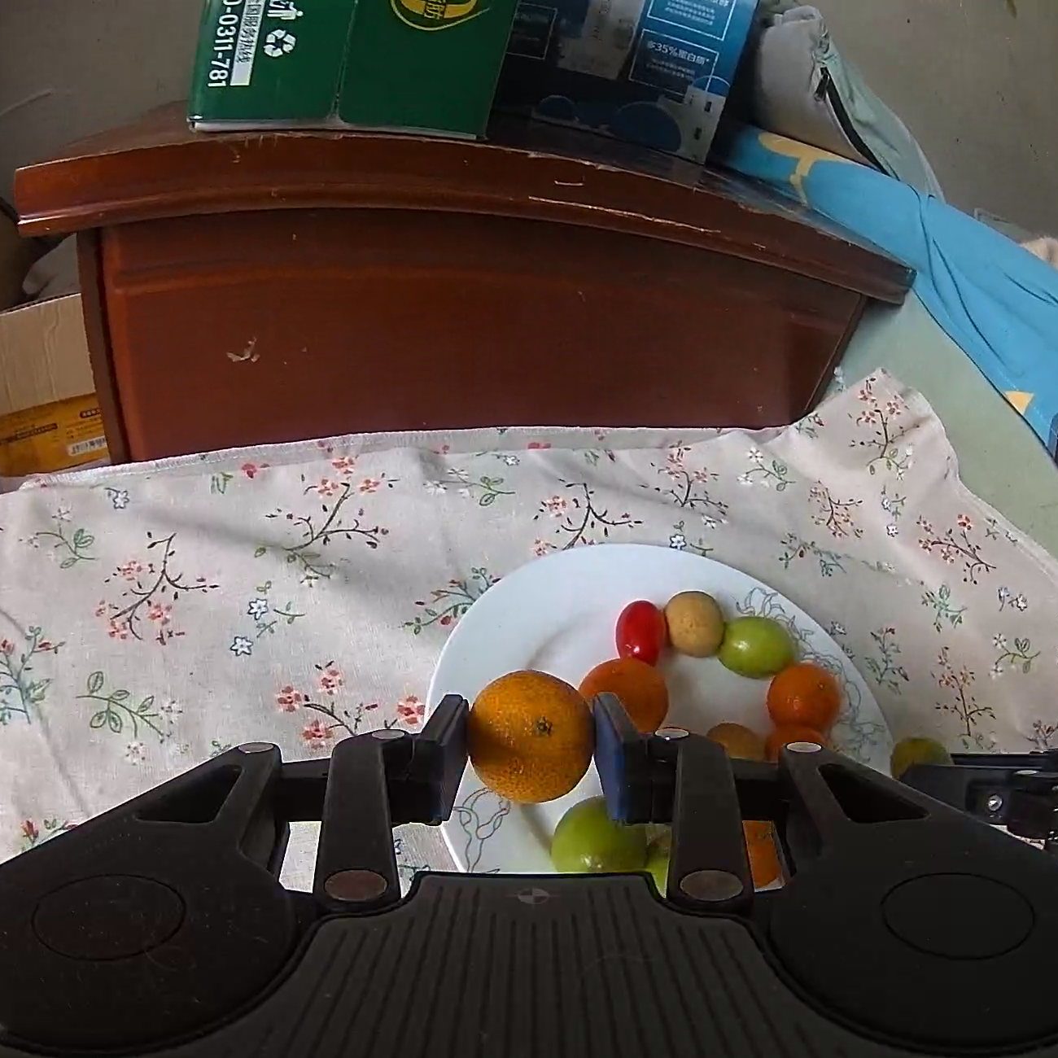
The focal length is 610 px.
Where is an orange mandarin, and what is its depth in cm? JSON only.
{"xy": [529, 724], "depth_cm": 13.4}
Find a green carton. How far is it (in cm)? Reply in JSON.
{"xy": [338, 66], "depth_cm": 15.2}
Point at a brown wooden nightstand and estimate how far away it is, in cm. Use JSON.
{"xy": [452, 325], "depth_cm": 26.6}
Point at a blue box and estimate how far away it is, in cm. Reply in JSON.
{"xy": [631, 72], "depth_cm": 36.4}
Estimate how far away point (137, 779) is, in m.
0.17
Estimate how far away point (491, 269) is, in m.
0.25
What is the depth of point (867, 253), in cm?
29.4
